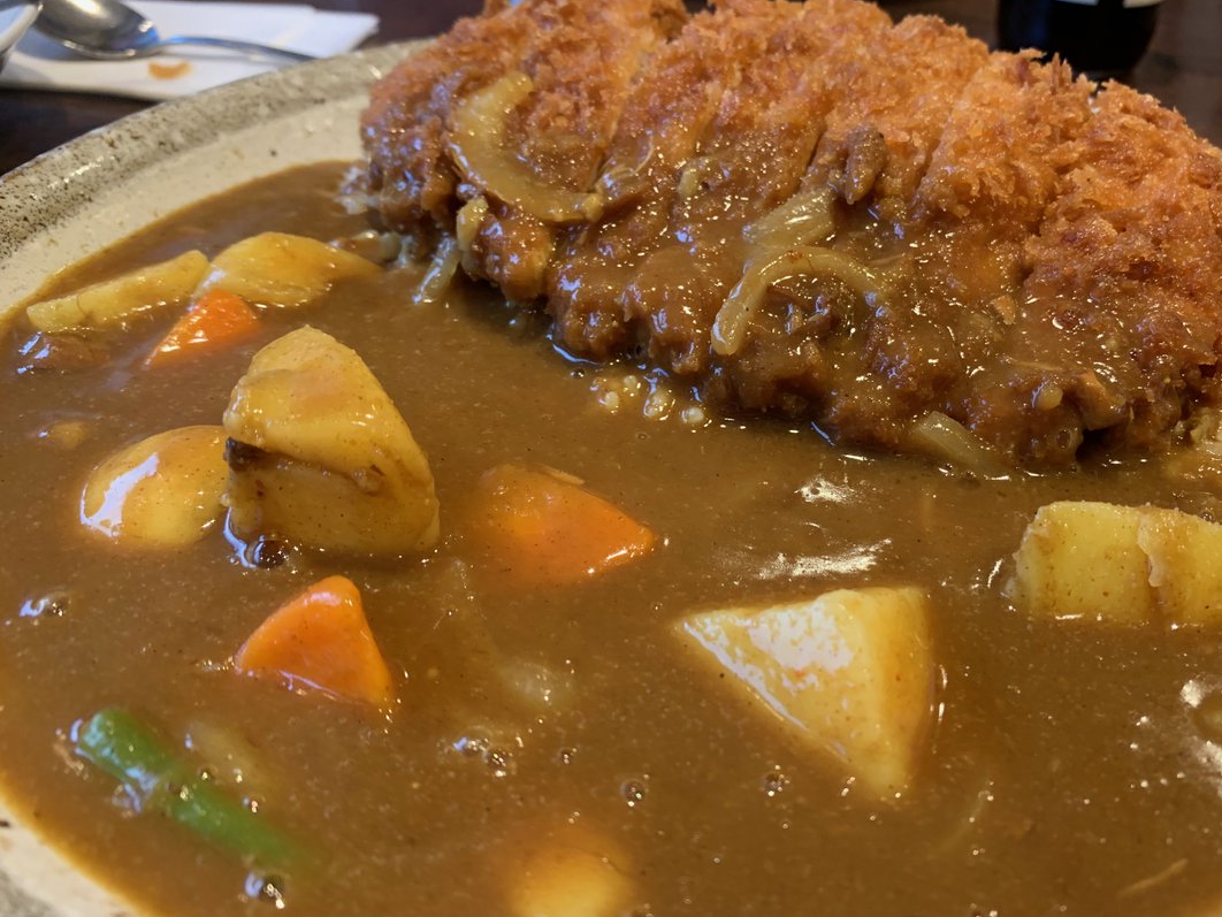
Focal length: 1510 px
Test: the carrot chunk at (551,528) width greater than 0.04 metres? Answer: No.
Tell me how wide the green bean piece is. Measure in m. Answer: 0.008 metres.
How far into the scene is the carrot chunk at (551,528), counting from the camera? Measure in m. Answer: 0.273 metres.
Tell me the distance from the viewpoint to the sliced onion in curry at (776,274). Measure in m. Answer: 0.291 metres.
